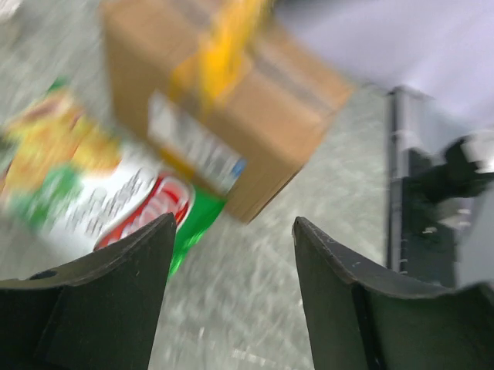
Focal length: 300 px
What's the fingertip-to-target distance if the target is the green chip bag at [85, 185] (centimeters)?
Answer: Approximately 21.9 cm.
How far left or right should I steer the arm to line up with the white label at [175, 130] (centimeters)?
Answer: Around 8.0 cm to the left.
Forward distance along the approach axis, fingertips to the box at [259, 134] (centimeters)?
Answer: Looks like 13.5 cm.
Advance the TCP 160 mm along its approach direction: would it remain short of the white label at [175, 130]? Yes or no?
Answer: yes
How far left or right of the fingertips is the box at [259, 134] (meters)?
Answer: 0.017 m to the right or so.
